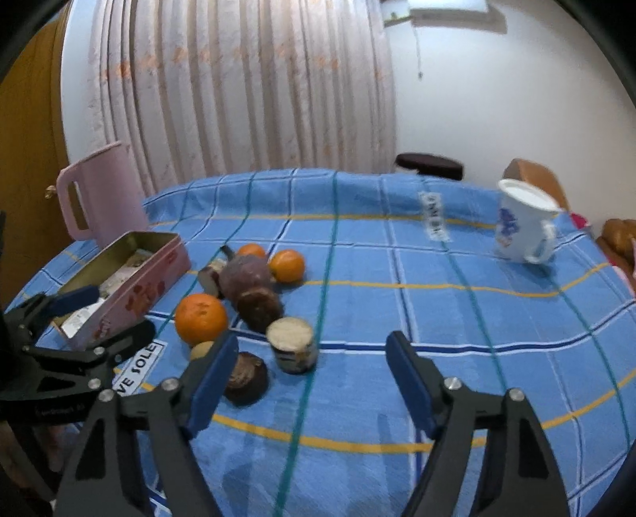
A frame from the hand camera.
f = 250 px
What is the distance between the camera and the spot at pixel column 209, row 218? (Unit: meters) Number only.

0.422

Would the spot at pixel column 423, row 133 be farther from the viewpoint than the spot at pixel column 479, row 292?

yes

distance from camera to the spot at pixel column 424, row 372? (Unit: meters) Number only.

0.078

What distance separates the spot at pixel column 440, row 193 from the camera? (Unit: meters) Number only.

0.336

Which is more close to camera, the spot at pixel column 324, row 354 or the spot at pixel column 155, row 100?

spot at pixel column 324, row 354

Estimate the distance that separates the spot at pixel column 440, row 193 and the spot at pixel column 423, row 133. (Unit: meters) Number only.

2.298

